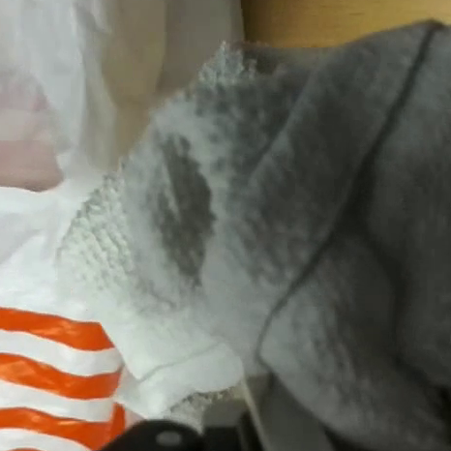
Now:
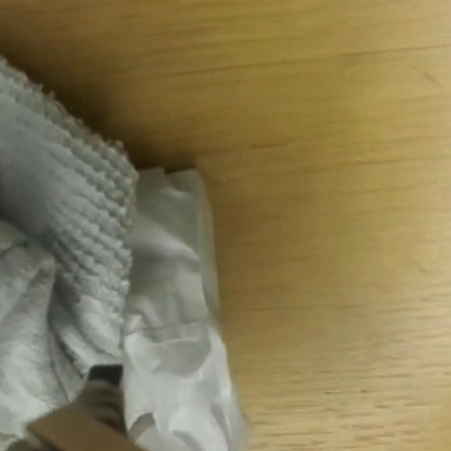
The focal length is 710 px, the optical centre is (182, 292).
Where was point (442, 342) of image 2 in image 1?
hidden
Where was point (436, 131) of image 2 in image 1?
hidden
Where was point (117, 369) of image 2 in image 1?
on the gripper
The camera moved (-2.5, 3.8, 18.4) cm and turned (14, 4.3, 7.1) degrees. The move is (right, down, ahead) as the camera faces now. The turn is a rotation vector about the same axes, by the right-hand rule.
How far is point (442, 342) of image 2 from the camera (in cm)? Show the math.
Same point in image 1: hidden, so can't triangulate
Estimated depth ≈ 26.1 cm
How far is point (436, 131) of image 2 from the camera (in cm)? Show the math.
Same point in image 1: hidden, so can't triangulate
Estimated depth ≈ 23.0 cm
